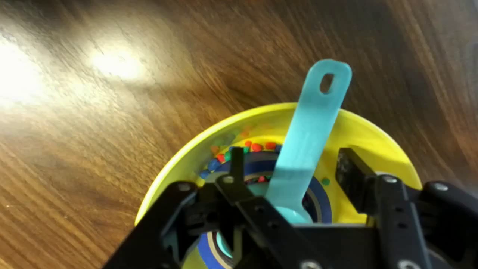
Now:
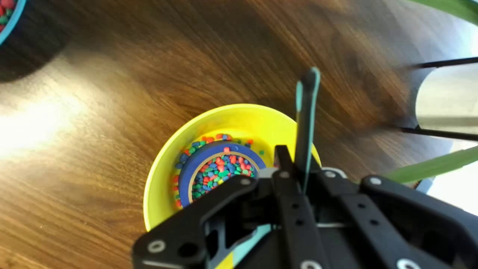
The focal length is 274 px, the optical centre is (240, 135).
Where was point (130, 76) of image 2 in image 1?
[173, 30]
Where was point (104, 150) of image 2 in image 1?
[112, 126]
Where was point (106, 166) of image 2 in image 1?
[111, 147]
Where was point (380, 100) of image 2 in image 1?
out of view
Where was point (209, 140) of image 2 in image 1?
[256, 148]
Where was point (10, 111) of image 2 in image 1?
[1, 41]
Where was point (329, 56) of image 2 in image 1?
[463, 70]
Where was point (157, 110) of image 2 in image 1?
[197, 88]
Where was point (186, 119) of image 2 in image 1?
[234, 111]
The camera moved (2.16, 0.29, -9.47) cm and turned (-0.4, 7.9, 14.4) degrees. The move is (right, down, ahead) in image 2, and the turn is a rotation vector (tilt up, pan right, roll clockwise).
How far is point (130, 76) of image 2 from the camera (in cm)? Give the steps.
Same point in image 1: (173, 30)
Lens distortion: small
Corrected for the turn = (173, 30) rotated by (0.4, -7.9, -14.4) degrees = (105, 48)
Disparity in y = 48 - 76 = -28 px
Pixels from centre = 48 - 135 = -87 px
Depth = (focal length * move down - pixels from centre * move ahead) / disparity = (274 * 0.29 - (-87) * (-9.47)) / (-28) = (79.46 - 823.89) / (-28) = -744.43 / (-28) = 26.6 cm
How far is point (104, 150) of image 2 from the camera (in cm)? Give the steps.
Same point in image 1: (112, 126)
Lens distortion: small
Corrected for the turn = (112, 126) rotated by (0.4, -7.9, -14.4) degrees = (65, 163)
Disparity in x = 65 - 104 = -39 px
Pixels from centre = 65 - 240 = -175 px
Depth = (focal length * move right - pixels from centre * move ahead) / disparity = (274 * 2.16 - (-175) * (-9.47)) / (-39) = (591.84 - 1657.25) / (-39) = -1065.41 / (-39) = 27.3 cm
